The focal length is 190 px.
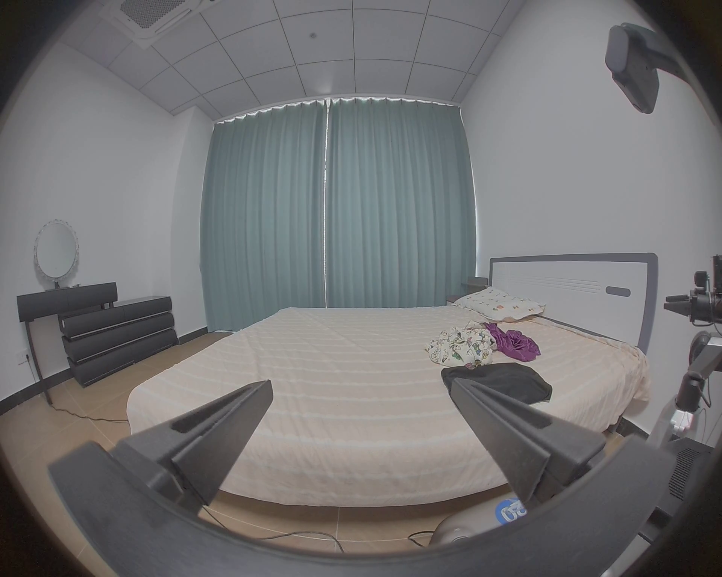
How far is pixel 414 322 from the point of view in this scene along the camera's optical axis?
1231mm

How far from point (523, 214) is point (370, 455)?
5.948 feet

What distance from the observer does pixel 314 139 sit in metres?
1.84

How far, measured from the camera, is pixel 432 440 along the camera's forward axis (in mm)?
337

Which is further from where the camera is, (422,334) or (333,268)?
(333,268)

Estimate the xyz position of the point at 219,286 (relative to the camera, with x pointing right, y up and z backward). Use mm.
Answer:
(-1671, 30, -2052)

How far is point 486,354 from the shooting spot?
60.9 centimetres

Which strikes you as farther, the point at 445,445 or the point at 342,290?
the point at 342,290

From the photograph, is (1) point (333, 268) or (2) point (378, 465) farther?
(1) point (333, 268)

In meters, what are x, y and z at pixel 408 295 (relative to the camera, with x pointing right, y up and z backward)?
(0.534, -0.074, -2.045)

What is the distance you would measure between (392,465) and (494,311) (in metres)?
1.19

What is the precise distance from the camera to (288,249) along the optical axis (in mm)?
2001

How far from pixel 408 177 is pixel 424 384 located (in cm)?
205.2

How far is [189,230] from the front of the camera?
1791 mm

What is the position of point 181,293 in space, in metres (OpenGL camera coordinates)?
(-1.995, -0.057, -1.723)

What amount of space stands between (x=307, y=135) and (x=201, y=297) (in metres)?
2.33

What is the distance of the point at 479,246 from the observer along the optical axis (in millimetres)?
1914

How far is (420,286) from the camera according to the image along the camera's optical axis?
2.04m

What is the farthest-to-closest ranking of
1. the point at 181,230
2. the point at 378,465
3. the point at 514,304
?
the point at 181,230 > the point at 514,304 > the point at 378,465

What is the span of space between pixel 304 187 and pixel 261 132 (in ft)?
3.36

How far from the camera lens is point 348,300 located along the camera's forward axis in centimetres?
205.6

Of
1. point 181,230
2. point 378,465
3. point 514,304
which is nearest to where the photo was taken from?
point 378,465

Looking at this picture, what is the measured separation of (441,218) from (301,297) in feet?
5.71
